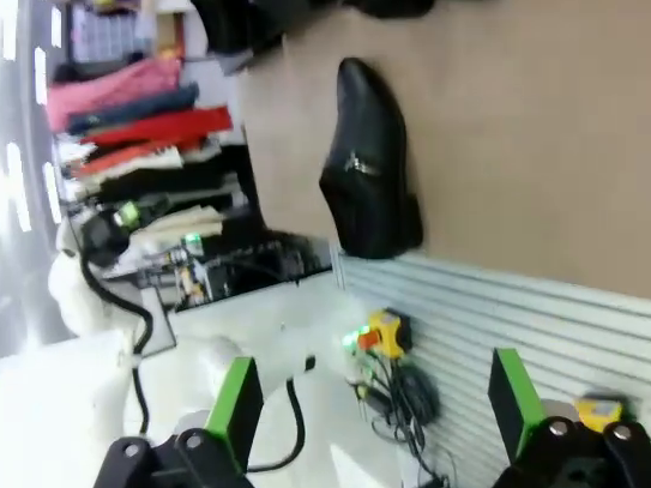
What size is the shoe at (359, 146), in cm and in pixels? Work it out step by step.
True span ≈ 25.9 cm
Opposite edges: (345, 59), (379, 258)
Apparent span = √((379 - 345)² + (258 - 59)²) = 202 px
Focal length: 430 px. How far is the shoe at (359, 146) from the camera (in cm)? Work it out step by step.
Distance = focal length × true span / apparent span = 430 × 25.9 / 202 = 55.1 cm
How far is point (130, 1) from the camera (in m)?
3.712
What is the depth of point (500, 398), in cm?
12.0
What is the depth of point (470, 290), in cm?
70.1
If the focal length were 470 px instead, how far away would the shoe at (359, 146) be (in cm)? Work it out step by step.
Distance = focal length × true span / apparent span = 470 × 25.9 / 202 = 60.3 cm
